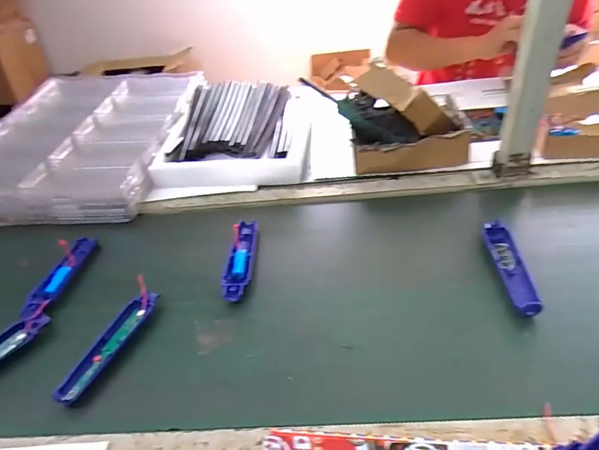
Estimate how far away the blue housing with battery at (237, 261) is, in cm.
65.4
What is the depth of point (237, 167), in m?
0.888
